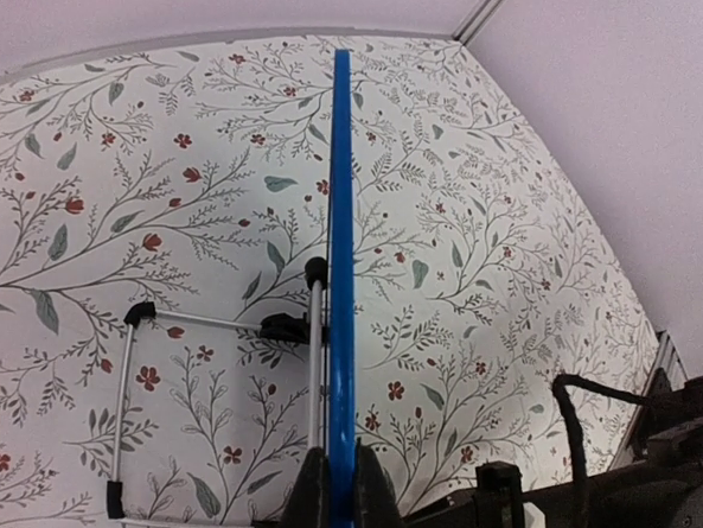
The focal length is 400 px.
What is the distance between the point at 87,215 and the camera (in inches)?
10.65

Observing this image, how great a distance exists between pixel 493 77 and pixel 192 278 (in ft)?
2.411

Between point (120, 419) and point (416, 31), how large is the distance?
74.2 centimetres

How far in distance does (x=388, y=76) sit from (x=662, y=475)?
1.779ft

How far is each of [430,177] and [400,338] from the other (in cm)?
21.0

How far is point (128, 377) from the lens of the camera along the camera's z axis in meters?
0.242

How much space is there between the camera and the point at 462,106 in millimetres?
582

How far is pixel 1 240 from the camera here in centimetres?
22.8

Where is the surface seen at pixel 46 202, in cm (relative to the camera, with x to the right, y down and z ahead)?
(-24.3, -4.9, 25.7)

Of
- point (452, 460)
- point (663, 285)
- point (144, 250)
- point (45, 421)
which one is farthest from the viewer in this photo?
point (663, 285)

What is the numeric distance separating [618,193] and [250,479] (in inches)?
29.20

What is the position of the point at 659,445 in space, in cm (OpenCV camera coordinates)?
(22.0, 12.9, 21.0)

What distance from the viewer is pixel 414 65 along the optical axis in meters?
0.572

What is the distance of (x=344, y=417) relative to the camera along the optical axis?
0.276 feet

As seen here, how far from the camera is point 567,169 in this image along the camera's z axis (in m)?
0.700

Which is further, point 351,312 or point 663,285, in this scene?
point 663,285

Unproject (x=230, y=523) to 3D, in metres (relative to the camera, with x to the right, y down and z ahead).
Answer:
(-0.081, 0.179, 0.230)

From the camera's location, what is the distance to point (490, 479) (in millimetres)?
218

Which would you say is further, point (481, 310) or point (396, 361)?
point (481, 310)

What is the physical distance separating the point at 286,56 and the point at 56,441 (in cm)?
46.6

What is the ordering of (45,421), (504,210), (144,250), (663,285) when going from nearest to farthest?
(45,421) < (144,250) < (504,210) < (663,285)

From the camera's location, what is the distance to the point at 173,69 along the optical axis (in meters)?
0.367

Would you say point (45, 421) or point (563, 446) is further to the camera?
point (563, 446)
